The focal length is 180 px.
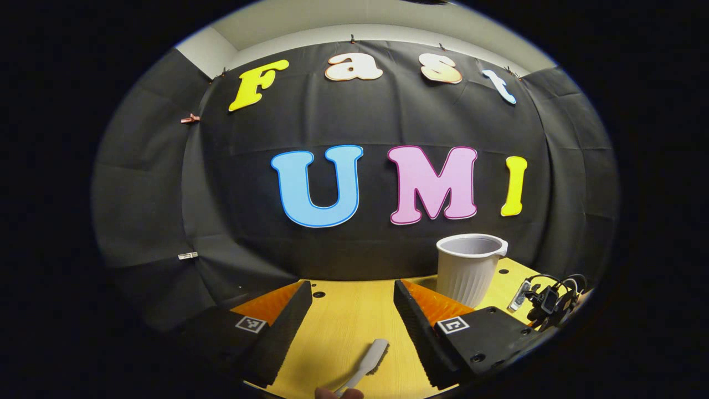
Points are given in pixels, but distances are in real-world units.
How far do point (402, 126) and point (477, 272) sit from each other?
22.19 inches

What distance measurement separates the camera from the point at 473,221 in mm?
576

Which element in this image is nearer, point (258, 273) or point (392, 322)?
point (392, 322)

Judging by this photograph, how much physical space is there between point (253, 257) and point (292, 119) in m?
0.648

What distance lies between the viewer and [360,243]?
0.622 meters

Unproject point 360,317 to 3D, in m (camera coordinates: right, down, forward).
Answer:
(0.023, 0.417, 0.458)

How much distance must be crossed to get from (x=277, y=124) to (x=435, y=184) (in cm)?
60.6

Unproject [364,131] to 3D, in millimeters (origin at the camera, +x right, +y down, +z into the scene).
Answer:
(37, -268, 540)

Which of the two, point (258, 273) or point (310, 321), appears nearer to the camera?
point (310, 321)

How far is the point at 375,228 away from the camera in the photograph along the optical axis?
0.600 metres

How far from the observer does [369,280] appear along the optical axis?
2.302ft

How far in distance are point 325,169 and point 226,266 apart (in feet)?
2.113

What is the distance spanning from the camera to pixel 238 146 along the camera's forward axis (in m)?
0.547

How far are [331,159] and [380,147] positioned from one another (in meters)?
0.166

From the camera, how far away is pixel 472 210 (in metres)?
0.564

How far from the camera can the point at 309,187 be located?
0.571 m

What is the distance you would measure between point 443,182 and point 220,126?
0.932 m

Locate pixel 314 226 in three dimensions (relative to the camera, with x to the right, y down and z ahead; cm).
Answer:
(-13.4, 9.5, 59.9)

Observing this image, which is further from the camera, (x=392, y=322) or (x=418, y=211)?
(x=418, y=211)

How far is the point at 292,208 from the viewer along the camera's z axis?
1.926 ft

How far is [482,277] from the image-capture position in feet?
1.170
